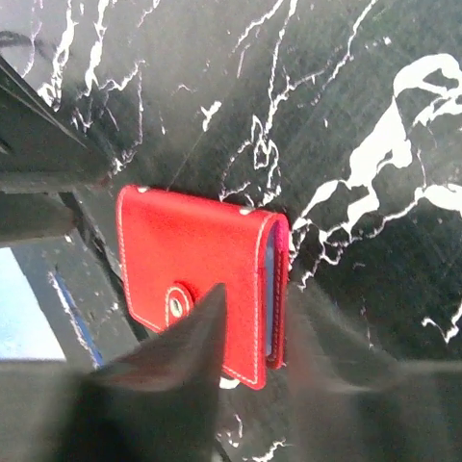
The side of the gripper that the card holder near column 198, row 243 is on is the left.
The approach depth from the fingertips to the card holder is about 37 millimetres.
